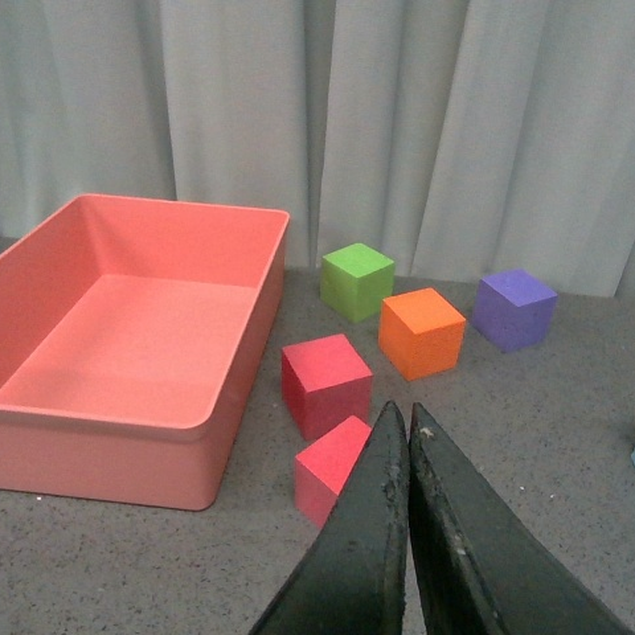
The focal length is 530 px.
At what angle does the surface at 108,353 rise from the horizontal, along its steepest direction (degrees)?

1 degree.

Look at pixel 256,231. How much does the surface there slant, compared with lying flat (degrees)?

89 degrees.

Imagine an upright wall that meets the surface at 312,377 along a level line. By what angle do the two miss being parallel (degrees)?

88 degrees.

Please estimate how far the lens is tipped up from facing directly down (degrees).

56 degrees.

